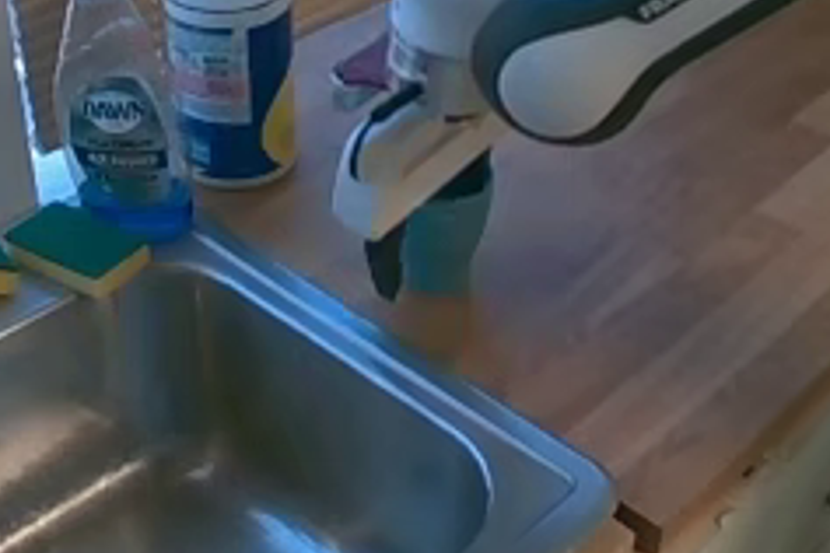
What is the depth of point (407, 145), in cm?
91.5
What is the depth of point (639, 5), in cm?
75.1
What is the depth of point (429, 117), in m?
0.929
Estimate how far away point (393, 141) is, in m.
0.905
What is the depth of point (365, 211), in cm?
92.2
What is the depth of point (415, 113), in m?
0.929
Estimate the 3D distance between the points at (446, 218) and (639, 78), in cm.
34.1
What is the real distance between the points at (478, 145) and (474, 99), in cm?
9.2
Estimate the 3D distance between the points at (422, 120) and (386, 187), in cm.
4.9
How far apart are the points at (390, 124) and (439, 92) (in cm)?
3.8
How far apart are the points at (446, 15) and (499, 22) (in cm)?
9.6
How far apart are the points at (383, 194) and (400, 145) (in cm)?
3.5
